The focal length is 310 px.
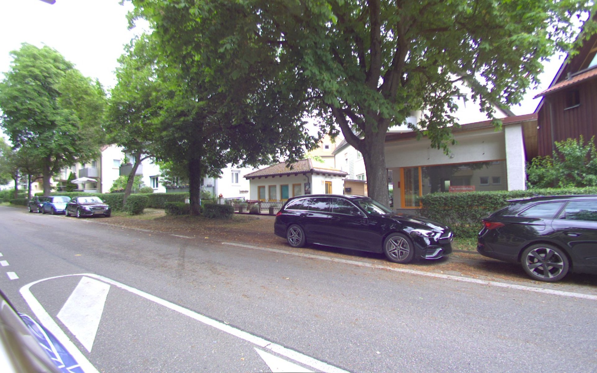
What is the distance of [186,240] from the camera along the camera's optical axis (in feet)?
32.7

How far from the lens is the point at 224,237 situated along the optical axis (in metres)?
10.4

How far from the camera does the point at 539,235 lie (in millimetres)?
5309

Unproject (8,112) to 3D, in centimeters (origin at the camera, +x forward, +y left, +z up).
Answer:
(3008, 2764, 685)

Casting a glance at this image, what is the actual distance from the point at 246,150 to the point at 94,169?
33.9m

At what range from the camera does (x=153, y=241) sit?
9821 millimetres

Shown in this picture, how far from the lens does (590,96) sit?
12254 mm

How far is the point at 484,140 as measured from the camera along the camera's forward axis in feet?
41.7

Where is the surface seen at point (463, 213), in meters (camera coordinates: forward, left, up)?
(8.58, -4.70, -0.75)

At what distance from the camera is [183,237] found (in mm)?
10759

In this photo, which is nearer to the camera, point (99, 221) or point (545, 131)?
point (545, 131)

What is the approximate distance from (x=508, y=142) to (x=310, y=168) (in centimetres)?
1145

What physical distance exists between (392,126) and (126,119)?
1166 cm

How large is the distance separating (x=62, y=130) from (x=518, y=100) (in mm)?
37421

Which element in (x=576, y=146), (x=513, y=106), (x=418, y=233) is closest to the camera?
(x=418, y=233)

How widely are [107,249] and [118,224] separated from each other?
8506 millimetres

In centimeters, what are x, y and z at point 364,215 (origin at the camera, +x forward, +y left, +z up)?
(716, -163, -68)

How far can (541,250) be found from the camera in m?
5.20

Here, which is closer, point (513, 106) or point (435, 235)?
point (435, 235)

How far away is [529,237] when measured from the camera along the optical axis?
5.35 metres

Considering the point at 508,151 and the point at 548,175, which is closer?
the point at 508,151

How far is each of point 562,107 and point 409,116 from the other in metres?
9.42

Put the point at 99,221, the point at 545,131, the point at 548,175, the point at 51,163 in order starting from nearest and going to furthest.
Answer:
the point at 548,175
the point at 545,131
the point at 99,221
the point at 51,163
